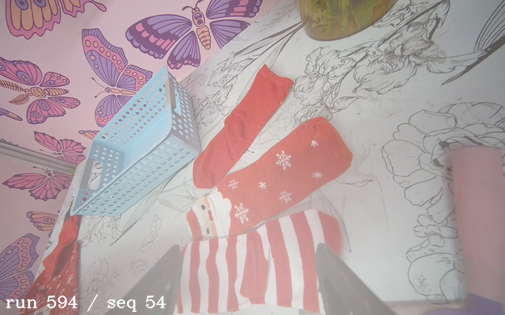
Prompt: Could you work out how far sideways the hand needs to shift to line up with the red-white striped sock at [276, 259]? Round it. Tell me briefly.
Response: Looks like 3 centimetres right.

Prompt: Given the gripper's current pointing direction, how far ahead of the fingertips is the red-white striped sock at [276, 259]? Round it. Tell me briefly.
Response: 6 centimetres from the fingertips.

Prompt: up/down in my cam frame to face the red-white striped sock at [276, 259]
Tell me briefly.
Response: Direction: down.

